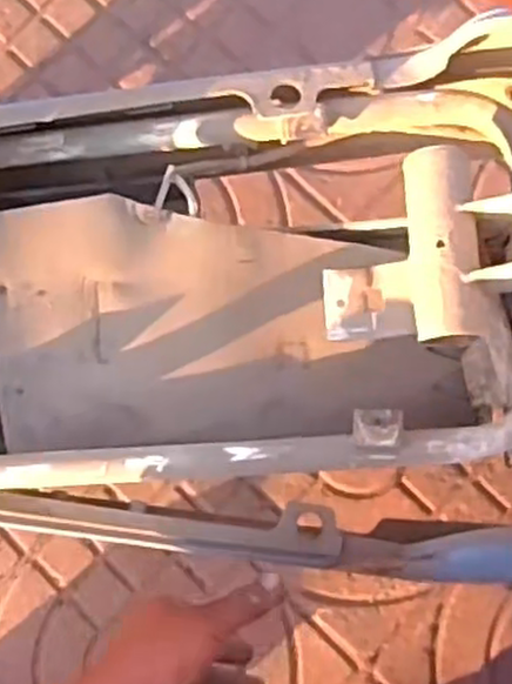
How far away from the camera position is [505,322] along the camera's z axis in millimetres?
550

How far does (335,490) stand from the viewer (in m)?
0.808

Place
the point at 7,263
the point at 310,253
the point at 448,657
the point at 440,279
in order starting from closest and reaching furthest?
1. the point at 440,279
2. the point at 7,263
3. the point at 310,253
4. the point at 448,657

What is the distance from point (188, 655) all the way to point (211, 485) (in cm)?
32.2

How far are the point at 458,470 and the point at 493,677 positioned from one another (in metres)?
0.190

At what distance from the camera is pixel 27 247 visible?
0.555 meters

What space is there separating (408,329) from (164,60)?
505 mm

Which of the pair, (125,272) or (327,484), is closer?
(125,272)

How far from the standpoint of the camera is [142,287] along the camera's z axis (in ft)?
1.946

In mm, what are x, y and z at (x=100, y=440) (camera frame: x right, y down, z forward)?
(-114, 72, 620)

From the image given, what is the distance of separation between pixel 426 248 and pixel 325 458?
5.73 inches

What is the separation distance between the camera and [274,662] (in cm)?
78.7

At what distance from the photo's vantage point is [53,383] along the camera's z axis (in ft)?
1.950

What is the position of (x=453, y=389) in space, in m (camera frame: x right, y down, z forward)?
(0.146, 0.035, 0.629)

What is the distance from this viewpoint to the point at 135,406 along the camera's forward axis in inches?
24.29

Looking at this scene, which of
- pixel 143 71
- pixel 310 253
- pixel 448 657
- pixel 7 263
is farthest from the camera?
pixel 143 71

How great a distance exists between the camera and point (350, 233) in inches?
24.91

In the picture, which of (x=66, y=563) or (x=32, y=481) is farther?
(x=66, y=563)

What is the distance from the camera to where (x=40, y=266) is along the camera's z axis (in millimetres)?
563

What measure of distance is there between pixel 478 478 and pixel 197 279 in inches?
14.34

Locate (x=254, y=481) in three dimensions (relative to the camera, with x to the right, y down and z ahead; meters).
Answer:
(-0.002, 0.134, 0.813)

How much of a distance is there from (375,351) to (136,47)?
0.461 m

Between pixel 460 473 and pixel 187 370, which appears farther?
pixel 460 473
